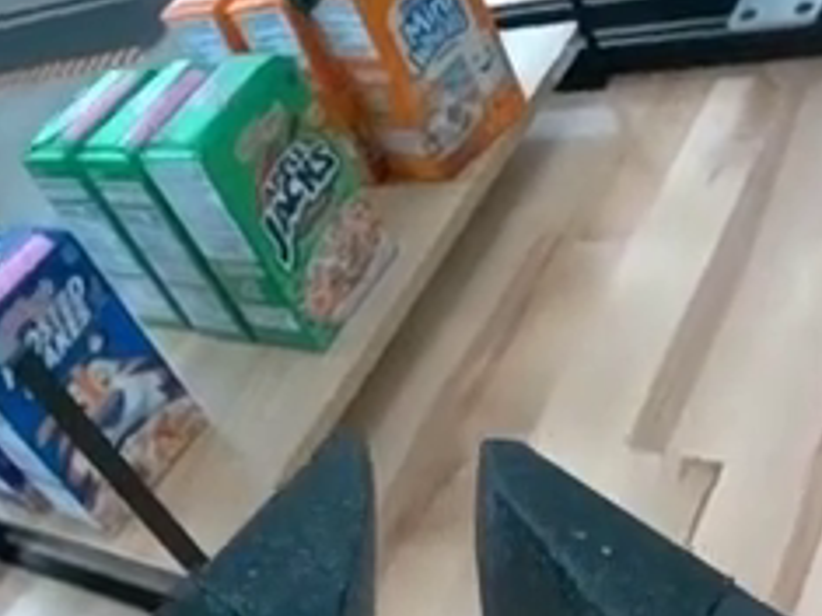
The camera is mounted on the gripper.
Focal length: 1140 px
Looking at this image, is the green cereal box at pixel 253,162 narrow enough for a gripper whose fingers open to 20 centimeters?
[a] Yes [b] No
a
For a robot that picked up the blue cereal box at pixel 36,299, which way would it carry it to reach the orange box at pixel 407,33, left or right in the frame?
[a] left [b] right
b
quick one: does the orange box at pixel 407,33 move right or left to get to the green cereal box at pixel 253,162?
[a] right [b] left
b
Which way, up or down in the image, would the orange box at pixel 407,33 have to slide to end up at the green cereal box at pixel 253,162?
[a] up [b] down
b
